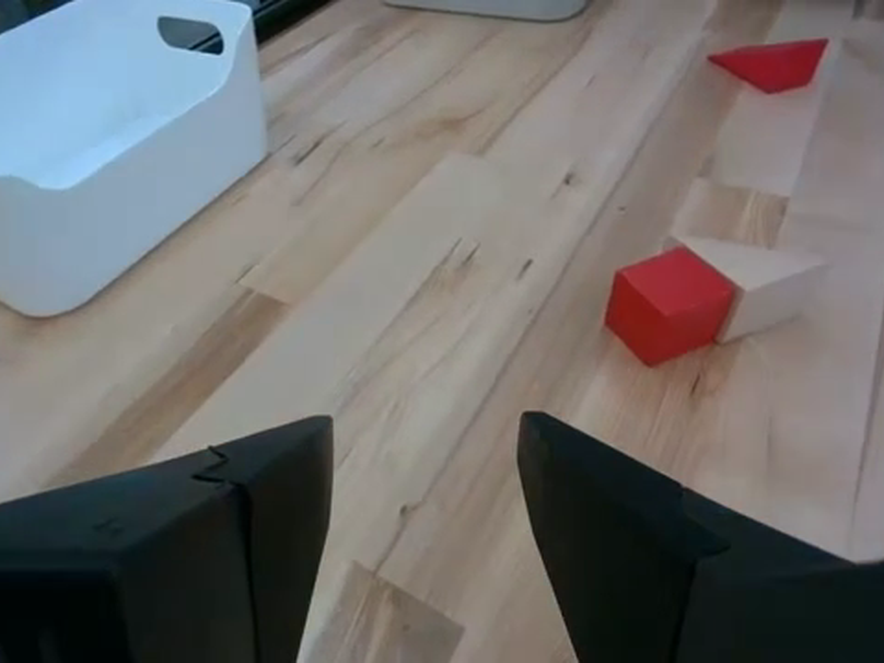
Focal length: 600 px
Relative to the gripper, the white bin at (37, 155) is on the left.
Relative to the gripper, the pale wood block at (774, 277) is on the right.
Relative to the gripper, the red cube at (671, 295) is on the right.
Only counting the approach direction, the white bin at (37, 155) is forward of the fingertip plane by 30 cm.
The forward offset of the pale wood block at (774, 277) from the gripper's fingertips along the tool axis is 12 cm.
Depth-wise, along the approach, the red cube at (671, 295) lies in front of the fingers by 12 cm.
